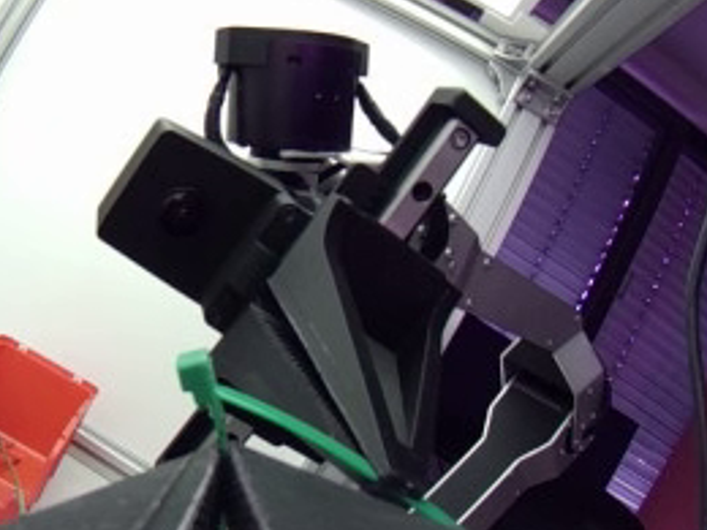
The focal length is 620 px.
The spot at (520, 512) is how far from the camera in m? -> 1.28
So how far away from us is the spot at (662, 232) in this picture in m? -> 2.60
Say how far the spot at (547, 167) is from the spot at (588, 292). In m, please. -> 0.57
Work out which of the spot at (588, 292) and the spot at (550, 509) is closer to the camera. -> spot at (550, 509)
